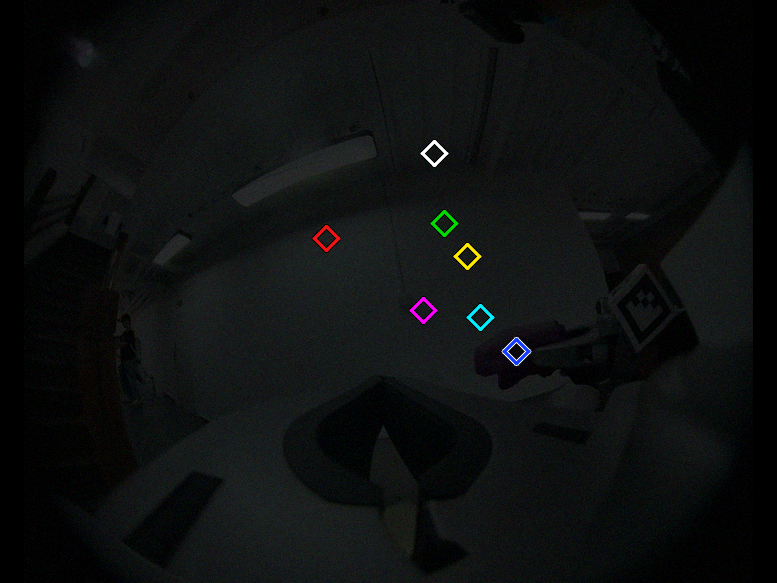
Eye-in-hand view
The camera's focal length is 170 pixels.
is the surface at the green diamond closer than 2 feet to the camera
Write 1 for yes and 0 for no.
0
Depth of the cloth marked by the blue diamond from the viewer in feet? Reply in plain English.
The cloth marked by the blue diamond sits about 0.7 feet away.
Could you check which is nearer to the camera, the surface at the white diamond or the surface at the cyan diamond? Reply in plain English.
The surface at the cyan diamond, I think.
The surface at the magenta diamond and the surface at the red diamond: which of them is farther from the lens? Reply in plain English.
The surface at the red diamond is further away.
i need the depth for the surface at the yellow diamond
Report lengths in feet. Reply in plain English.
About 3.9 feet.
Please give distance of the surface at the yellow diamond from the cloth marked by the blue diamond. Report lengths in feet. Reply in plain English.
Looks like 3.7 feet.
